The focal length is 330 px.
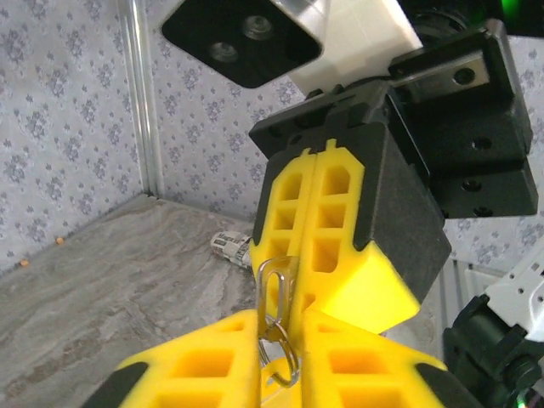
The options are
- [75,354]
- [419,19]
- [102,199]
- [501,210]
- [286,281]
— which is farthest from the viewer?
[102,199]

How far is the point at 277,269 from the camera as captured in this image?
10.4 cm

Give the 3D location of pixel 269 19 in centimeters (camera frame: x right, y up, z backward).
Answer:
(-0.2, 5.3, -9.6)

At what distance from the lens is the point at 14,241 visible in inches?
23.94

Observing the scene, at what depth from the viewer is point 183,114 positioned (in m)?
0.80

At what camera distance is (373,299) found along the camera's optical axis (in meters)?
0.09

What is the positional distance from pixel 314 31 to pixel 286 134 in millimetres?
51

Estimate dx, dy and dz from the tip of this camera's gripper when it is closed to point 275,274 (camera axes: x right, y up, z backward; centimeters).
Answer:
(-0.1, 1.3, -1.4)

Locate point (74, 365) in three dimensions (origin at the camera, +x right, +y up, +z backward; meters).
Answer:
(-0.271, -0.217, -0.443)

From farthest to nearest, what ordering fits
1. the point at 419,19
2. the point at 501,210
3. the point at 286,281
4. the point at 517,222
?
the point at 517,222 → the point at 419,19 → the point at 501,210 → the point at 286,281

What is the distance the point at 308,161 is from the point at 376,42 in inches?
1.92

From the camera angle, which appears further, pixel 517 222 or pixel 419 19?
pixel 517 222

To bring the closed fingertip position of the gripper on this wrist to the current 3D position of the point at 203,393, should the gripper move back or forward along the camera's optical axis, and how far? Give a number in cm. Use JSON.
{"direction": "back", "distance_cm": 3.5}

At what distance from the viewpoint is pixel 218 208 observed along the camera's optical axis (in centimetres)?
89.5

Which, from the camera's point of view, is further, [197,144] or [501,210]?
[197,144]

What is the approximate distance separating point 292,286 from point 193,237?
642mm

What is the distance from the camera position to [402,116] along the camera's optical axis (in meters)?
0.11

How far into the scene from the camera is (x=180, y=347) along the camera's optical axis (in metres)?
0.07

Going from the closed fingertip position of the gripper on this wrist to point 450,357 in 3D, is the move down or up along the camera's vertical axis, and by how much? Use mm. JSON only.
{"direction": "down", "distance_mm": 163}

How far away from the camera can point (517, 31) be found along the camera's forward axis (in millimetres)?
170

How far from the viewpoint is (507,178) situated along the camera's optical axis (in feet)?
0.37

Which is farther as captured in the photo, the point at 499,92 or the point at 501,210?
the point at 501,210

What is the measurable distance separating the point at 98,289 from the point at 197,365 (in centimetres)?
58.3

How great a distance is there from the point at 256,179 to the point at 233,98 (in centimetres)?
19.6

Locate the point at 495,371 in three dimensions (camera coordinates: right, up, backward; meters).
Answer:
(0.237, -0.181, -0.357)

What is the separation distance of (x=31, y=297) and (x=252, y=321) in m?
0.62

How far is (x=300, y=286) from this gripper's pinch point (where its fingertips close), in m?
0.01
